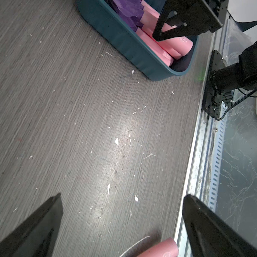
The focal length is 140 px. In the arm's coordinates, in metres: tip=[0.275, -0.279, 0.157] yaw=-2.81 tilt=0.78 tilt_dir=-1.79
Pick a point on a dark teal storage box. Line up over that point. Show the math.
Dark teal storage box: at (124, 42)
Spot straight below the gripper: (77, 174)
Offset right in the image: about 0.061 m
Offset up in the image: about 0.204 m
Image right, in the arm's axes = (cos(yaw), sin(yaw)) = (cos(-2.81), sin(-2.81)) = (-0.946, -0.326)
Image up, in the arm's axes = (-sin(yaw), cos(yaw)) = (0.326, -0.946)
Move = offset right * image right + offset up * image up = 0.061 * (-0.946, -0.326) + 0.204 * (0.326, -0.946) = (0.009, -0.213) m
Target = tip + move = (0.275, -0.279) + (0.009, -0.213) = (0.284, -0.492) m
Distance to move = sqrt(0.009^2 + (-0.213)^2) = 0.213 m
Lined up before the move (within 0.02 m)? 0.213 >= 0.02, so no
